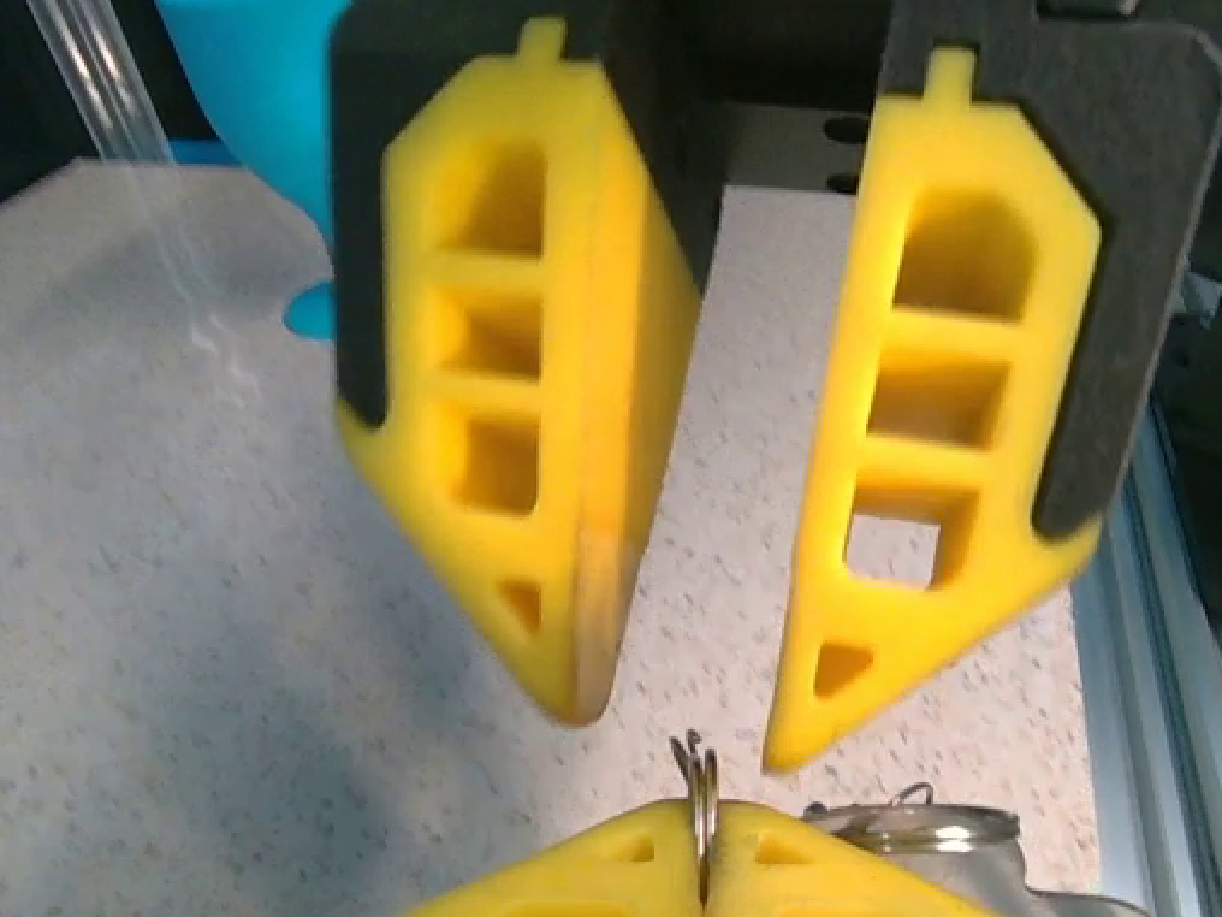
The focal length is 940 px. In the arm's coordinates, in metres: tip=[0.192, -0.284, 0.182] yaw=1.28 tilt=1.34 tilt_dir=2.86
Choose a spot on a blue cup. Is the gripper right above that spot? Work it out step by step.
Blue cup: pixel (251, 20)
Where the gripper would land: below the image
Error right in the image ≈ -0.194 m
Error up in the image ≈ 0.379 m
Image right, in the arm's axes = (cos(yaw), sin(yaw)) = (cos(1.28), sin(1.28)) = (0.287, 0.958)
Image up, in the arm's axes = (-sin(yaw), cos(yaw)) = (-0.958, 0.287)
Move = error right · image right + error up · image up = -0.194 · (0.287, 0.958) + 0.379 · (-0.958, 0.287) = (-0.419, -0.077) m
Goal = tip + move = (0.192, -0.284) + (-0.419, -0.077) = (-0.227, -0.361) m
Distance to move = √((-0.419)² + (-0.077)²) = 0.426 m
Lined up (within 0.02 m)? 0.426 ≥ 0.02, so no
